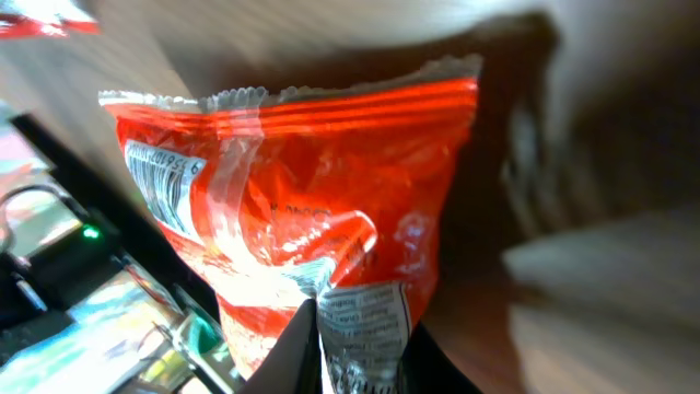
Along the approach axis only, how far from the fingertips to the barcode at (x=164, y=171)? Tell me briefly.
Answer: Something like 3.0 cm.
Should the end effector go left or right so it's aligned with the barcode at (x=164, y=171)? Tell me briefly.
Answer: Left, no doubt.
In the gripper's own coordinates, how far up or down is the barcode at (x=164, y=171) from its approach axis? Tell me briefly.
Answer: Offset is 3.2 cm up.
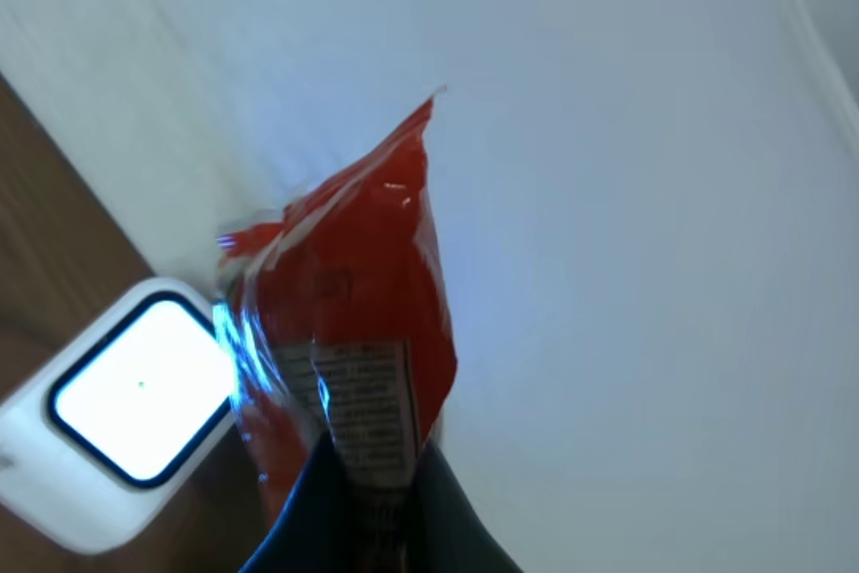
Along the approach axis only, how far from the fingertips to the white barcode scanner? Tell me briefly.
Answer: Something like 10.9 cm.
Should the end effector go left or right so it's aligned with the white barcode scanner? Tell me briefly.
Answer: Left, no doubt.
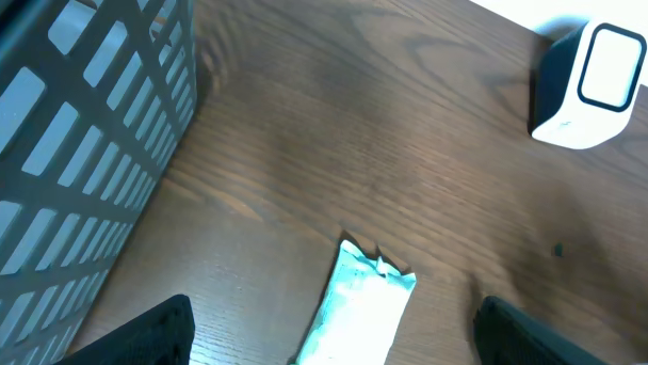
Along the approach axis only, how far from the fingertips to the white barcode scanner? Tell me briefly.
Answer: Something like 32.1 cm.
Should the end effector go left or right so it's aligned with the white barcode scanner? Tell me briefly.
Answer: Right, no doubt.
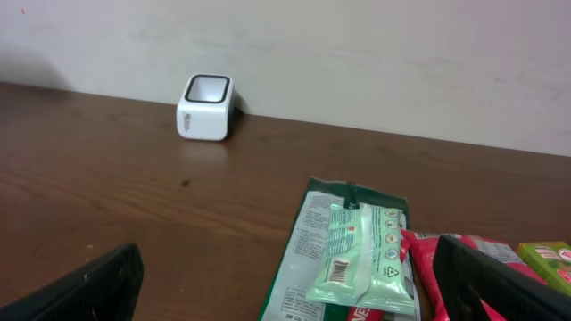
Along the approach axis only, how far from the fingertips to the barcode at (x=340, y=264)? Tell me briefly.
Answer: Something like 13.0 cm.
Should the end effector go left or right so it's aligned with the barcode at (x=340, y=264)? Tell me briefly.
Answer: Right, no doubt.
